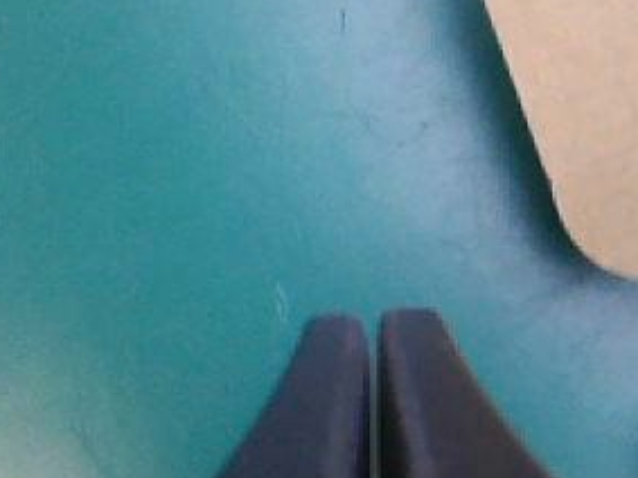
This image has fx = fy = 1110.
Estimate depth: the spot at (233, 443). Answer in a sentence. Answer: It's 27.0 cm away.
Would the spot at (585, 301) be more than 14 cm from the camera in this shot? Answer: Yes.
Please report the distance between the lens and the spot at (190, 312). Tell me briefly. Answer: 27.2 cm or so.
